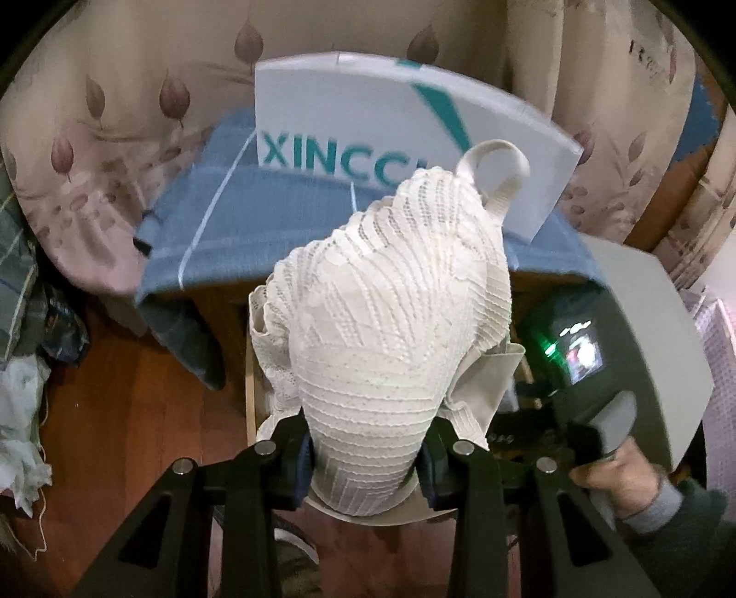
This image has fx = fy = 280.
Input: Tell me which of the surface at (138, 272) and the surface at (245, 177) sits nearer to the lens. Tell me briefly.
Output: The surface at (245, 177), it seems.
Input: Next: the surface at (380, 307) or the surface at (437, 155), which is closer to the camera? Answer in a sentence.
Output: The surface at (380, 307) is in front.
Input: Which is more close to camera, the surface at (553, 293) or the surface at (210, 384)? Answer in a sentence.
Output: The surface at (553, 293) is nearer the lens.
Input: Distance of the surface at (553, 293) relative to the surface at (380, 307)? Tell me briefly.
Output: About 36.3 centimetres.
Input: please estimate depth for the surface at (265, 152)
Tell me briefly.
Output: Close to 23.4 centimetres.
